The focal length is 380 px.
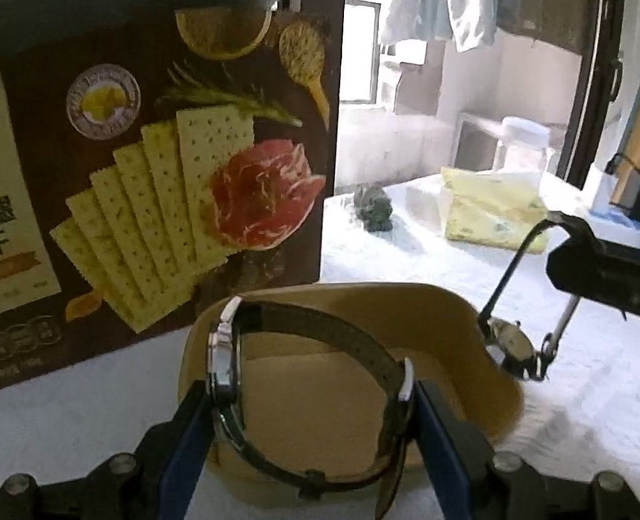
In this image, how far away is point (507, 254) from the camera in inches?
14.57

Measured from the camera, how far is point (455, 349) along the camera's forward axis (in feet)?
0.74

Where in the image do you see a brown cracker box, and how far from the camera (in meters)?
(98, 188), 0.184 meters

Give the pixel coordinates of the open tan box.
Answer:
[477,337]

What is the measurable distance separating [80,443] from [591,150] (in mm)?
1201

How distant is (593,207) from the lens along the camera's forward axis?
1.347 ft

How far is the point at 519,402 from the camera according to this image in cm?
15.9

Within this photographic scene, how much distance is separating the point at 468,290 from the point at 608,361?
0.14 meters

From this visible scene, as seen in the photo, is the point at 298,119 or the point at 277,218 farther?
the point at 277,218

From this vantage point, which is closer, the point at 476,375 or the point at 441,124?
the point at 476,375

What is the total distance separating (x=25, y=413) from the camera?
0.608 ft

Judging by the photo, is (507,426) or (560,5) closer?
(507,426)

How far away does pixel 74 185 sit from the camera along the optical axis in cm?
17.5

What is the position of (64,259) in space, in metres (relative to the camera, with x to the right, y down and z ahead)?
(-0.151, -0.003, 0.191)

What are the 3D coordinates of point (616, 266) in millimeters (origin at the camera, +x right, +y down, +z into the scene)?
(105, 0, 105)

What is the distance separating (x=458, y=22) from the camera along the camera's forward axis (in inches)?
41.32

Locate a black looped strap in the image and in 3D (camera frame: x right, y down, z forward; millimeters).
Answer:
(316,331), at (-1, 24, 126)

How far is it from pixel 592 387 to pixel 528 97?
82.53 inches

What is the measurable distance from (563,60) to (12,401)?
2.15m

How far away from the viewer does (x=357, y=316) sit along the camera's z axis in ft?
0.78
